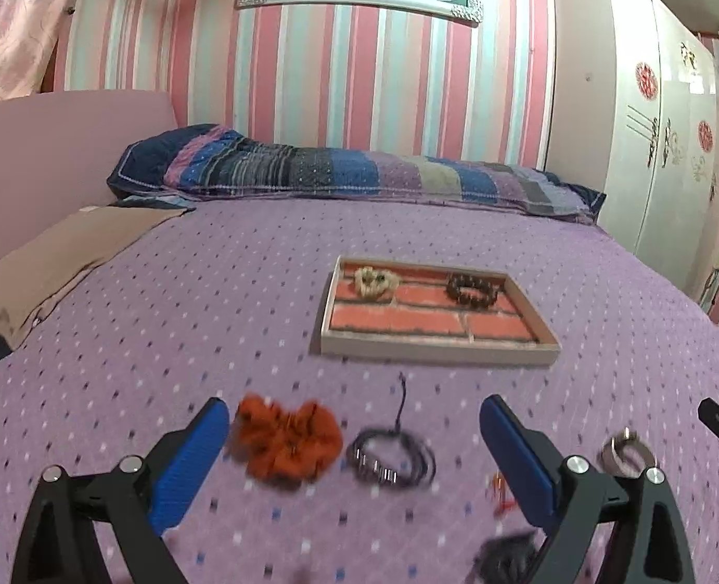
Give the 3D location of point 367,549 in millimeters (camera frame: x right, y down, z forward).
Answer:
(7, 194, 185)

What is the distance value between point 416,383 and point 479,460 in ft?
0.404

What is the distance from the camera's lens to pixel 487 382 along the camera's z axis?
1.199 ft

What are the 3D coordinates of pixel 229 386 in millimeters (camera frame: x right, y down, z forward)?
(-145, 105, 327)

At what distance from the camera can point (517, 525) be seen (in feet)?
0.649

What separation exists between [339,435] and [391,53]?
6.066ft

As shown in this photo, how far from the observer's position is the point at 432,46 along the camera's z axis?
4.513ft

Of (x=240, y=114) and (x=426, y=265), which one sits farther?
(x=240, y=114)

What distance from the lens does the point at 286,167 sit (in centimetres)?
112.9

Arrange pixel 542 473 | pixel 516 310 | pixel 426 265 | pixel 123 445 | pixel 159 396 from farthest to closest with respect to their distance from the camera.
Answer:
1. pixel 426 265
2. pixel 516 310
3. pixel 159 396
4. pixel 123 445
5. pixel 542 473

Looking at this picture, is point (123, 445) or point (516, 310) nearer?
point (123, 445)

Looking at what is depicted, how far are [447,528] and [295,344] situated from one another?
289 millimetres

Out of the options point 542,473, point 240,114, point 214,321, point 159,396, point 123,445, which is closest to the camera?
point 542,473

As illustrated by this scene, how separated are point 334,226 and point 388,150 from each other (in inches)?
42.18

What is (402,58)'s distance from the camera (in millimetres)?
1420

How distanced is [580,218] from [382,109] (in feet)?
3.878

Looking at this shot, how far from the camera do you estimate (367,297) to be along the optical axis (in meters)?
0.523

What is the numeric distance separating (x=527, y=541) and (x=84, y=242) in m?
1.004

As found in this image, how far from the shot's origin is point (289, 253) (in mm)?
675

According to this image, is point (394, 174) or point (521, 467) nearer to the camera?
point (521, 467)

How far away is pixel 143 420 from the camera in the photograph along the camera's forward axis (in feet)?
0.853

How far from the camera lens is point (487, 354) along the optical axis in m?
0.384

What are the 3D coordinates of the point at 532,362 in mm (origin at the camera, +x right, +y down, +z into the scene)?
(240, 95, 390)
